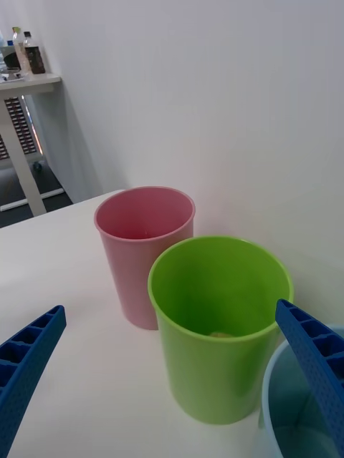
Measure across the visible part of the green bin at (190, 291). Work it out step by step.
Real size ~ 25.6 cm
Edge pixels: (180, 405), (237, 239)
Size in pixels = sqrt((237 - 180)**2 + (405 - 239)**2) = 176 px
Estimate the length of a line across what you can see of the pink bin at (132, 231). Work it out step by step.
Real size ~ 20.7 cm
Edge pixels: (117, 292), (158, 187)
Size in pixels = sqrt((158 - 117)**2 + (292 - 187)**2) = 113 px
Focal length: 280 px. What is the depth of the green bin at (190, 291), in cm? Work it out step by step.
Distance = focal length * real size / size in pixels = 280 * 25.6 / 176 = 40.7 cm
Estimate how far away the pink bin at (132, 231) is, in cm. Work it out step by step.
Distance = focal length * real size / size in pixels = 280 * 20.7 / 113 = 51.3 cm
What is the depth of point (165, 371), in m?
0.46
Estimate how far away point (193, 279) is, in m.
0.42
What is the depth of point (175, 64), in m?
0.54
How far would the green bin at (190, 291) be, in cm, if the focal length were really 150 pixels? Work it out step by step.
Distance = focal length * real size / size in pixels = 150 * 25.6 / 176 = 21.8 cm
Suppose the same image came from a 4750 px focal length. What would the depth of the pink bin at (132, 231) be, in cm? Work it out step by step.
Distance = focal length * real size / size in pixels = 4750 * 20.7 / 113 = 870.1 cm
